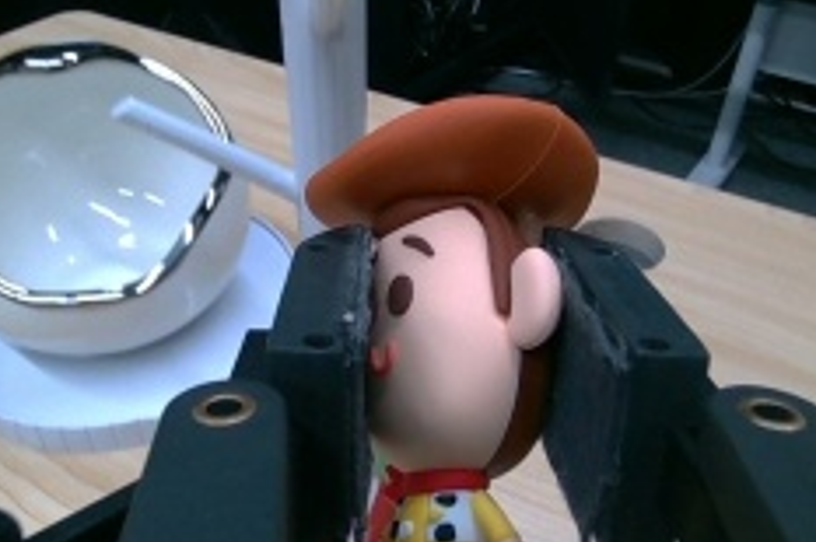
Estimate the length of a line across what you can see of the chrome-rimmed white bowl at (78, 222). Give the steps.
Physical size ≈ 12.7 cm
Edge pixels: (29, 49), (129, 348)
Size in the image = √((129 - 29)² + (348 - 49)²) = 315 px
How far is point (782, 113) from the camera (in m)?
1.923
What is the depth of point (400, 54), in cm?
170.5
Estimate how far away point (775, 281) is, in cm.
39.4
